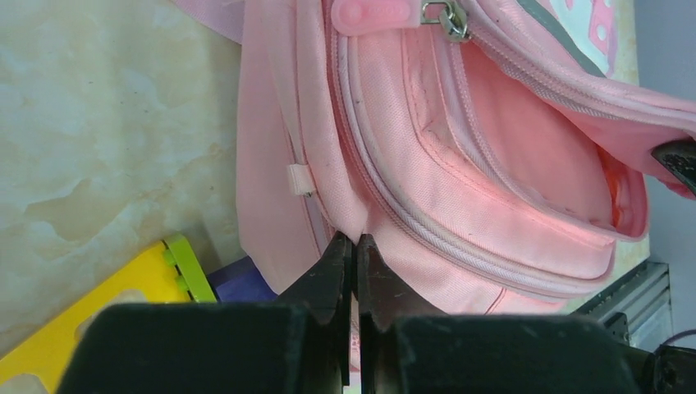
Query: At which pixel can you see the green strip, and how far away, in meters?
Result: (189, 267), 0.19 m
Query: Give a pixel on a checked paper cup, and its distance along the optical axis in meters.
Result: No checked paper cup in this image
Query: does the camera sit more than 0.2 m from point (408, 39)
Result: No
